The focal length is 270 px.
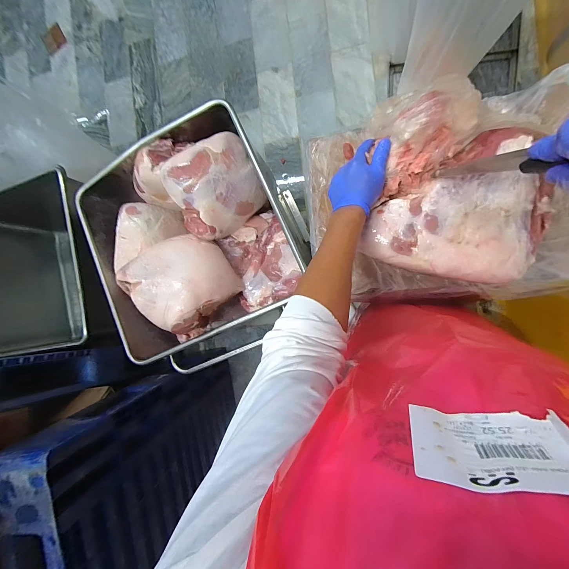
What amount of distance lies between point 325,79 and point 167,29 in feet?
3.008

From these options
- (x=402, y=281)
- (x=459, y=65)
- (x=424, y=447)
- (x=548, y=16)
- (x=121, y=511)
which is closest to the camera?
(x=424, y=447)

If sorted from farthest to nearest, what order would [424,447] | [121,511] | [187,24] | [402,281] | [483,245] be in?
[187,24] → [121,511] → [402,281] → [483,245] → [424,447]

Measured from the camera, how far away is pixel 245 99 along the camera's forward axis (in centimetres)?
141.4

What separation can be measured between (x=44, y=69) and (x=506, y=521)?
2416 millimetres

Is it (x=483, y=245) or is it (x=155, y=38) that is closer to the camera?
(x=483, y=245)

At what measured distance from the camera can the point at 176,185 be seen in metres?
0.726

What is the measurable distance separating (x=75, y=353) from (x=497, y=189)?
134.1 cm

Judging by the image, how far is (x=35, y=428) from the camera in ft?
2.573

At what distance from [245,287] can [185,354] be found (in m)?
0.903

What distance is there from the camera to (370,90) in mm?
1296

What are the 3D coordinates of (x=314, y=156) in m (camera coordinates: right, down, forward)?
(0.073, -0.315, 0.658)

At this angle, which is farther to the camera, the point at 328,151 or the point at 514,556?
the point at 328,151

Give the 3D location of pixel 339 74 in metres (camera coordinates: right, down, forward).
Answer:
(0.272, -1.037, 1.315)

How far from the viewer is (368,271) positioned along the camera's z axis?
0.635 meters

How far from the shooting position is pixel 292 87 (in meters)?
1.371

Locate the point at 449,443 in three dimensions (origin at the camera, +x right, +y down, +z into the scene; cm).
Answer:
(10.1, 9.7, 16.3)

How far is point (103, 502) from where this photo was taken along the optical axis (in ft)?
2.298

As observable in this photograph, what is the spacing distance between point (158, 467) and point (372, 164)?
1.047 m

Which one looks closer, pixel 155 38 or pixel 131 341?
pixel 131 341

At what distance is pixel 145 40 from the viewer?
1.467 m

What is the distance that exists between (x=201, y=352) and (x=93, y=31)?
1889 mm

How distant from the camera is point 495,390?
0.199 metres
